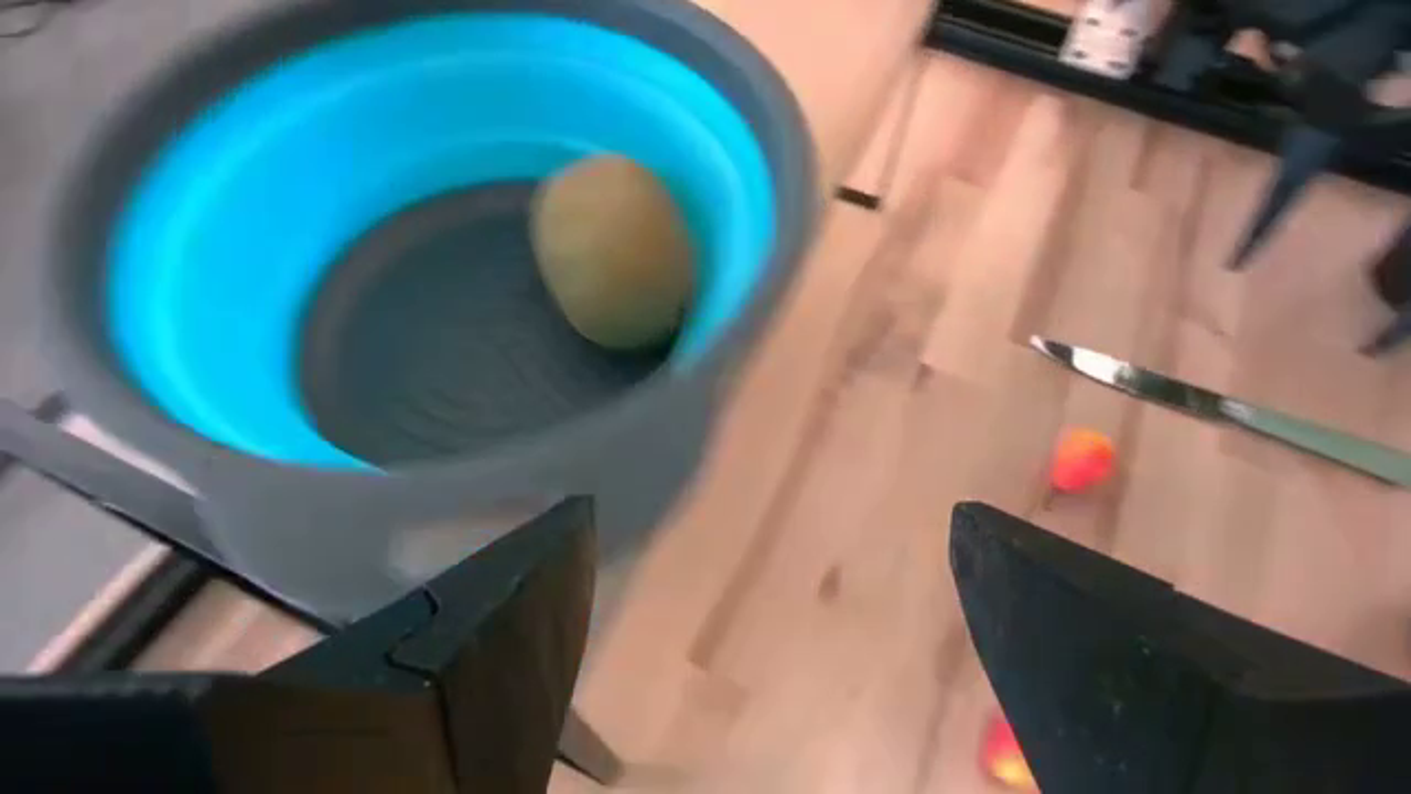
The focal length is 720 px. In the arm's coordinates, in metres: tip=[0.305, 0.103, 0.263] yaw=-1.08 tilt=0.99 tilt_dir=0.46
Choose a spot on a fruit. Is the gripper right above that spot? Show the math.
Fruit: at (611, 248)
Going straight down, the gripper lands at: (713, 793)
Error right in the image ≈ -0.038 m
Error up in the image ≈ 0.119 m
Image right, in the arm's axes = (cos(yaw), sin(yaw)) = (cos(-1.08), sin(-1.08)) = (0.471, -0.882)
Image up, in the arm's axes = (-sin(yaw), cos(yaw)) = (0.882, 0.471)
Move = error right * image right + error up * image up = -0.038 * (0.471, -0.882) + 0.119 * (0.882, 0.471) = (0.087, 0.090) m
New position = tip + move = (0.305, 0.103) + (0.087, 0.090) = (0.392, 0.193) m
Length of the move = sqrt(0.087^2 + 0.090^2) = 0.125 m
Lined up (within 0.02 m)? 0.125 >= 0.02, so no
